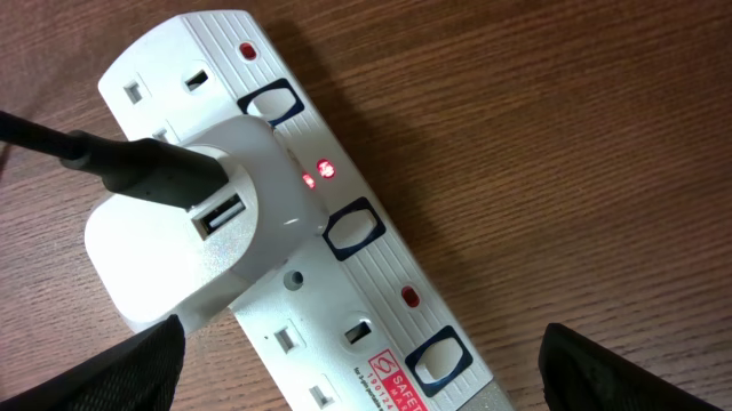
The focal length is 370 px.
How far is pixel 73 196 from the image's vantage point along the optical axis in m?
0.17

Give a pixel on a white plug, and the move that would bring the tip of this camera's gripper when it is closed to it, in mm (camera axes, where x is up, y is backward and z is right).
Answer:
[172, 257], offset (20, -7, -52)

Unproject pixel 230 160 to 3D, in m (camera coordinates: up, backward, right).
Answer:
(0.012, -0.099, -0.035)

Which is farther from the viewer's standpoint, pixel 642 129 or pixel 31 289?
pixel 31 289

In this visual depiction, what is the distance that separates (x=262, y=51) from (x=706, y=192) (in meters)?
0.18

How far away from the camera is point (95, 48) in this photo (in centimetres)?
17.0

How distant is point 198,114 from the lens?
0.445 feet

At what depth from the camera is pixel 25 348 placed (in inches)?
6.60

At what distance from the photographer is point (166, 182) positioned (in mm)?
82

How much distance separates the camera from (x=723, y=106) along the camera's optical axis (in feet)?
0.45

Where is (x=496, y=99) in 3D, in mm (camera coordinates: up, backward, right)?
(42, -148, 54)

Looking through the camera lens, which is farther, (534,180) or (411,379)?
(534,180)

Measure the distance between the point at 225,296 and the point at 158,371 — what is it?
2.5 centimetres

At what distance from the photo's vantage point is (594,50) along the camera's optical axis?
0.473ft

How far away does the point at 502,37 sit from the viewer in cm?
14.9

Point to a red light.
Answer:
[323, 171]

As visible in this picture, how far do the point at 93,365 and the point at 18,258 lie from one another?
0.15 meters

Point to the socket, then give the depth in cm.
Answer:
[378, 263], 13.0 cm

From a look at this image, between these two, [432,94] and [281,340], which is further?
[432,94]

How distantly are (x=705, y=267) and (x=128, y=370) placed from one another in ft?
0.61
